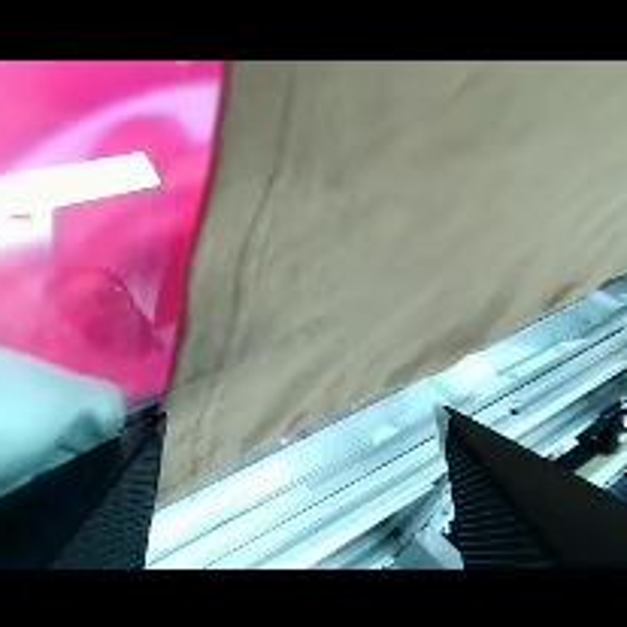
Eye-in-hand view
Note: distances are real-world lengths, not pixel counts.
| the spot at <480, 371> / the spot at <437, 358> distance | 2.5 in |
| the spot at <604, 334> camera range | 18.8 in |
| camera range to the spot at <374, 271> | 8.5 in |
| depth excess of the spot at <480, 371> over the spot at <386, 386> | 2.7 in |
